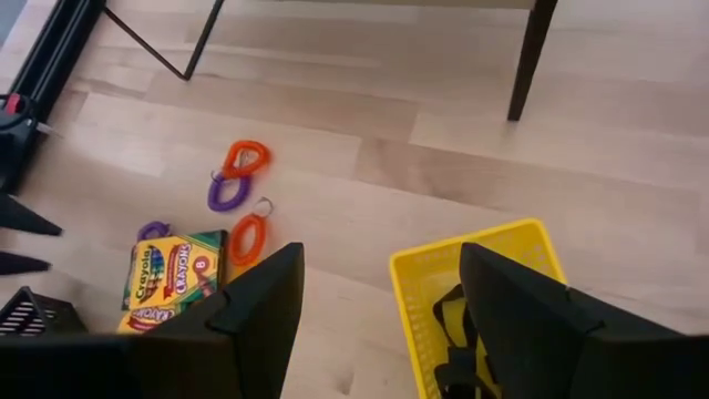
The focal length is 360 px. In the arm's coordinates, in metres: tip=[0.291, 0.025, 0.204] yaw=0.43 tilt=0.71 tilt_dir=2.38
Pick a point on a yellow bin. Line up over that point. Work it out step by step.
Yellow bin: at (427, 300)
Going straight down, the gripper lands at: (442, 287)
Error right in the image ≈ -0.014 m
Error up in the image ≈ -0.011 m
Image right, in the arm's axes = (cos(yaw), sin(yaw)) = (cos(0.43), sin(0.43)) = (0.909, 0.417)
Image up, in the arm's axes = (-sin(yaw), cos(yaw)) = (-0.417, 0.909)
Move = error right × image right + error up × image up = -0.014 × (0.909, 0.417) + (-0.011) × (-0.417, 0.909) = (-0.008, -0.016) m
Goal = tip + move = (0.291, 0.025) + (-0.008, -0.016) = (0.283, 0.009) m
Distance to move = √((-0.008)² + (-0.016)²) = 0.018 m
Lined up before the move (within 0.02 m)? 0.018 < 0.02, so yes
